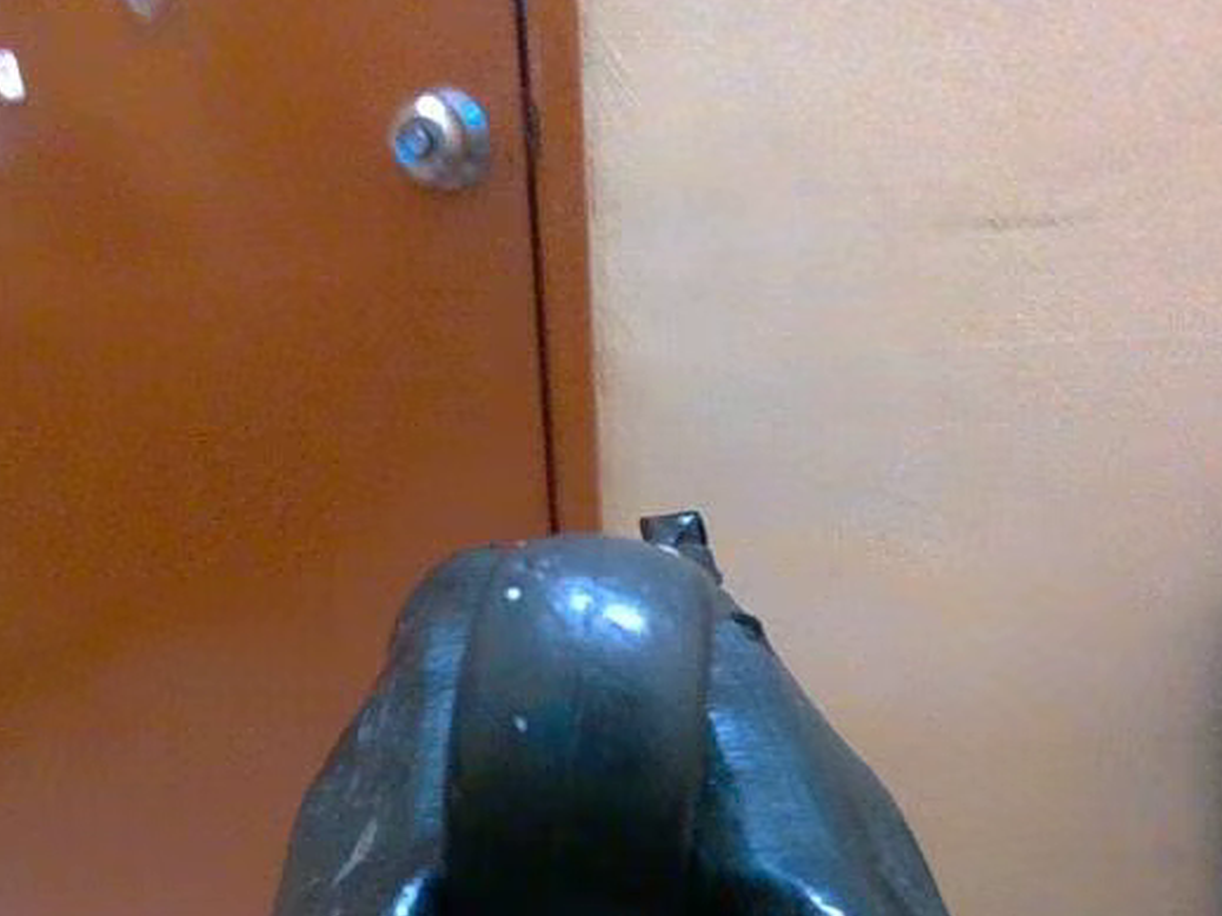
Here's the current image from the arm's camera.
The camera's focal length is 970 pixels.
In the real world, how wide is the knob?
6.2 cm wide.
